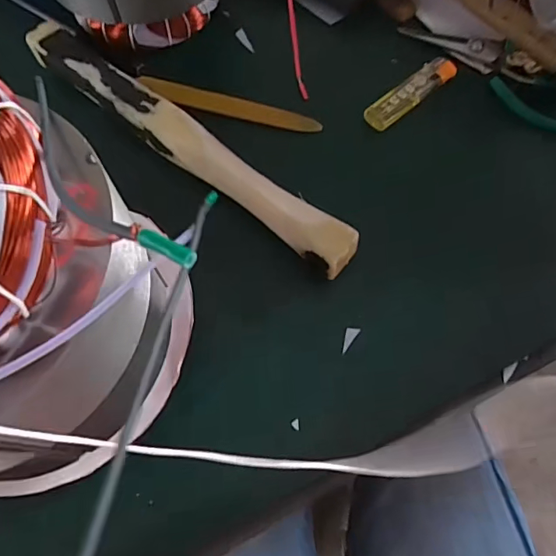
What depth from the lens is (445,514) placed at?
47.1cm

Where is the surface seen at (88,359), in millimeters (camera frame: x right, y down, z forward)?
(-81, 35, 202)

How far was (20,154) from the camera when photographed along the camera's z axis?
149mm

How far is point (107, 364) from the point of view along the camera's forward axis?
0.682 ft

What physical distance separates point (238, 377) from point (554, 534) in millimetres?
1091

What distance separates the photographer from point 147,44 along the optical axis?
0.417 metres

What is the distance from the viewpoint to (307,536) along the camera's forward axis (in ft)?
1.582

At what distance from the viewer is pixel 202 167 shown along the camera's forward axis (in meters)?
0.344

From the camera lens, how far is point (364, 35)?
1.394 ft

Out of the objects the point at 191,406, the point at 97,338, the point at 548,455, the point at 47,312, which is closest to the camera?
the point at 47,312

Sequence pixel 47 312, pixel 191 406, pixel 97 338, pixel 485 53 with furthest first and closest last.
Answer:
pixel 485 53
pixel 191 406
pixel 97 338
pixel 47 312

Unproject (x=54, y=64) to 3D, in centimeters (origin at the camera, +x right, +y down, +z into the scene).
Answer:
(-18.4, -17.7, 39.3)

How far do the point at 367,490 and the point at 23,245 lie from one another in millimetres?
477

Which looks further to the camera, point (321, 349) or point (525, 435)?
point (525, 435)

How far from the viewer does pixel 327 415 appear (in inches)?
11.61

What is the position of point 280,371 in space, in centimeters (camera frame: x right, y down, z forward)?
(0.2, 6.0, 30.6)

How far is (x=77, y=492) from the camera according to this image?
28.3 cm

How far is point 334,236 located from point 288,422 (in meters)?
0.122

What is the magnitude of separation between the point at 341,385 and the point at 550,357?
0.470ft

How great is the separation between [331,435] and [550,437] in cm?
97.1

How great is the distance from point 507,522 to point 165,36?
0.558 m

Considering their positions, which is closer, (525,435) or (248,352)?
(248,352)

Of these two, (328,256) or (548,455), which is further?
(548,455)
